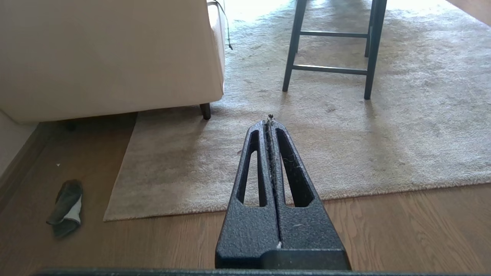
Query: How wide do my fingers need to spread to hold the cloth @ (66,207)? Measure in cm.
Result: The cloth @ (66,207) is approximately 9.8 centimeters in width.
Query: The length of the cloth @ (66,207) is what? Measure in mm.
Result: From one end to the other, the cloth @ (66,207) is roughly 208 millimeters.
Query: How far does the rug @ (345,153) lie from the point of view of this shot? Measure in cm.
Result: The distance between the lens and the rug @ (345,153) is 92.1 centimeters.
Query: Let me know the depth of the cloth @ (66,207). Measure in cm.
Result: The cloth @ (66,207) has a depth from the camera of 84.6 centimeters.
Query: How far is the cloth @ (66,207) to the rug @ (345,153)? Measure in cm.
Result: The distance of the cloth @ (66,207) from the rug @ (345,153) is about 100.9 centimeters.
